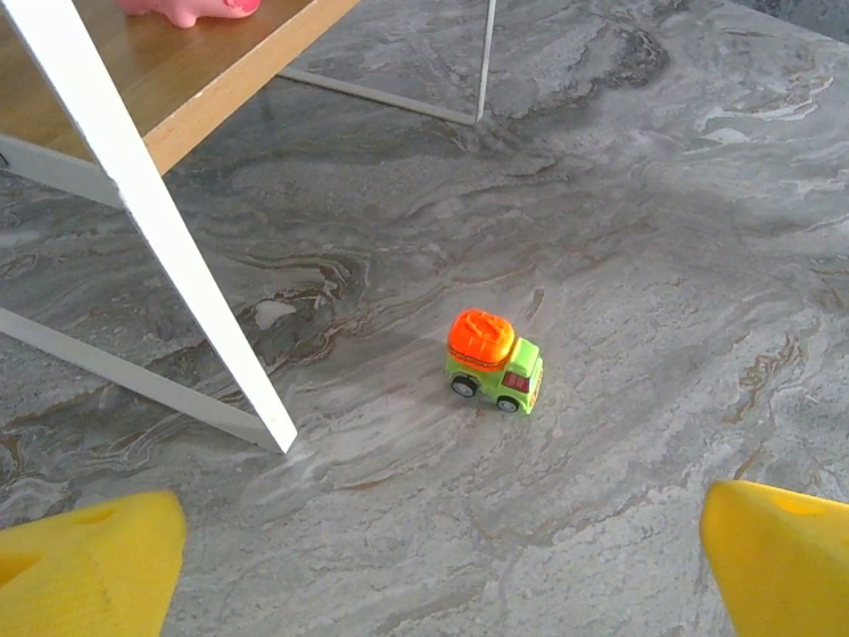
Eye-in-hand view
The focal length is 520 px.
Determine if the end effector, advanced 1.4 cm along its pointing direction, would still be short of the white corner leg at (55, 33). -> Yes.
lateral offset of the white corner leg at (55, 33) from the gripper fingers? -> Left 6.8 cm.
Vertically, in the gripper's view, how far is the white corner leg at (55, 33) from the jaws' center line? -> Up 7.8 cm.
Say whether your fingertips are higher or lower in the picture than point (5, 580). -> Higher.
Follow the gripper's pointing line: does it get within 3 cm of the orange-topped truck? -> No.
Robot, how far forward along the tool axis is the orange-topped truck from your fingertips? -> 13.8 cm.
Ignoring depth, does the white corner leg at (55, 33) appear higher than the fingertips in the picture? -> Yes.
